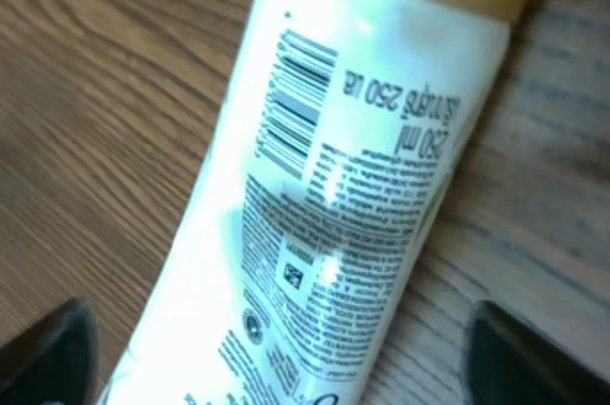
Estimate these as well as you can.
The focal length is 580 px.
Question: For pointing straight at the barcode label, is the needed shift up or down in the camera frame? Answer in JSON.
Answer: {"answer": "up"}

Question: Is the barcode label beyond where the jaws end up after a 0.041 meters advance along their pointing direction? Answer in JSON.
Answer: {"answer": false}

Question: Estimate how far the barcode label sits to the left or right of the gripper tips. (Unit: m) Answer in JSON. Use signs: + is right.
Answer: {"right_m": 0.005}

